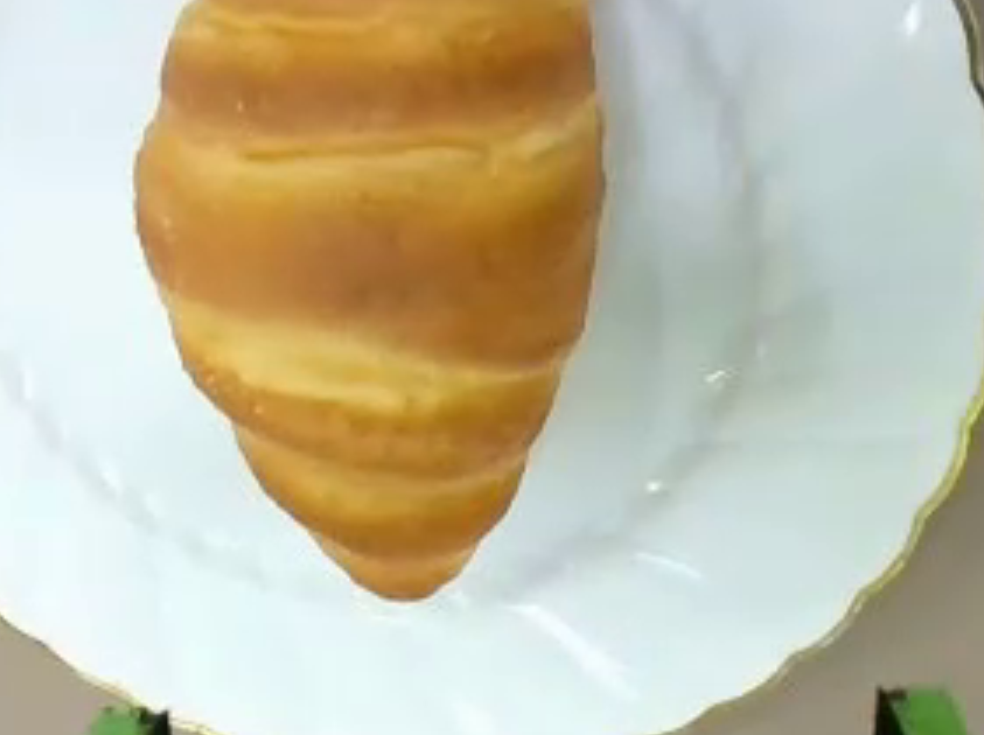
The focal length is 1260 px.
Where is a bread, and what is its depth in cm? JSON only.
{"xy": [376, 134], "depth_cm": 15.7}
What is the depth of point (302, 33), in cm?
15.6
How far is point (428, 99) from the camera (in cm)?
15.6
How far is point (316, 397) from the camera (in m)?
0.17
